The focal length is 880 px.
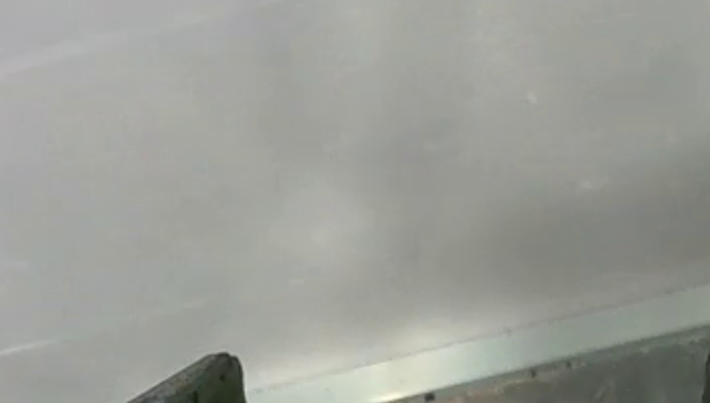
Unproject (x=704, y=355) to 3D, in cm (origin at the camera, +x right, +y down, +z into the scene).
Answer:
(16.4, 7.2, 38.9)

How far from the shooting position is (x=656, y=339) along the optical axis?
15.76 inches

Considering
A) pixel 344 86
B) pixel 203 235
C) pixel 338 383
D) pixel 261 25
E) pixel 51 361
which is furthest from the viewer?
pixel 338 383

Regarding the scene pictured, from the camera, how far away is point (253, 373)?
0.43m

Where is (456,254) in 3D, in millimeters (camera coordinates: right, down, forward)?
(43, 22, 361)

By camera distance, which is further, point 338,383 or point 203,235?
point 338,383

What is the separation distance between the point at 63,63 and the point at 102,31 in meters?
0.02

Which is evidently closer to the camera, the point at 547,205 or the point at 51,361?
the point at 547,205

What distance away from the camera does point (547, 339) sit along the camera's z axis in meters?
0.41

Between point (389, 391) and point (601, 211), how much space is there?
0.466 feet

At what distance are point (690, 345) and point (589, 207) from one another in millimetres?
105

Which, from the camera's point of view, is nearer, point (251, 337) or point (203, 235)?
point (203, 235)

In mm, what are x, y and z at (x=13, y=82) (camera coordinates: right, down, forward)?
(-89, -31, 250)

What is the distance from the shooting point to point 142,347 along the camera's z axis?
395 mm

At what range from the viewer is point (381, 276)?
0.37 meters

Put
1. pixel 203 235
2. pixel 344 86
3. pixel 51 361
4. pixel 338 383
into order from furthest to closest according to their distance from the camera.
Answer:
pixel 338 383
pixel 51 361
pixel 203 235
pixel 344 86

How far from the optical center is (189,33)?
0.794 ft

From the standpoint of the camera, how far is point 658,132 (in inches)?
12.08

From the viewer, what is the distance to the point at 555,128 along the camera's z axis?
29.6 centimetres

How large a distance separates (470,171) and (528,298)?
11.4 cm

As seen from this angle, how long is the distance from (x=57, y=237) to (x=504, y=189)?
158 millimetres

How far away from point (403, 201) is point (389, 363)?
13.0 cm

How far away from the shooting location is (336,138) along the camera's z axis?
28.9 cm
